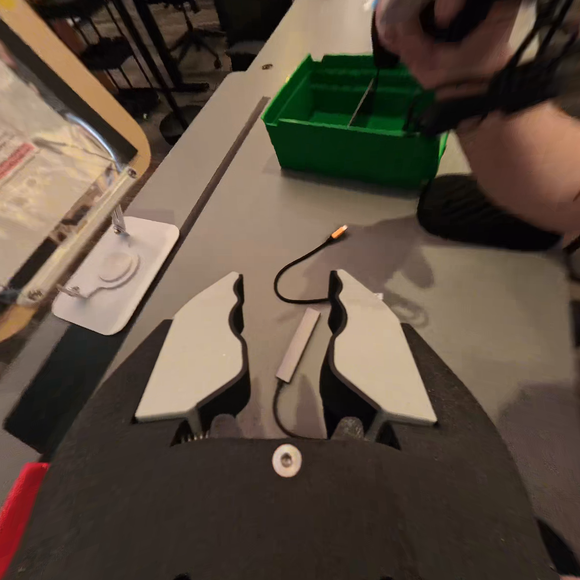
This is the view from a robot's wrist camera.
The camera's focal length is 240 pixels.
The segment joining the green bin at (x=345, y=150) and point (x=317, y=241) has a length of 15.3 cm.
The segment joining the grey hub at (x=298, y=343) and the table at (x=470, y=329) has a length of 22.2 cm.
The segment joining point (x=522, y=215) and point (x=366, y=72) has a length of 37.4 cm.
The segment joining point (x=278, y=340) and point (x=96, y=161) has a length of 33.3 cm.
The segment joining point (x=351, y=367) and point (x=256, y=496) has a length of 4.1 cm.
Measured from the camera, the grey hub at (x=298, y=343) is 33.2 cm away.
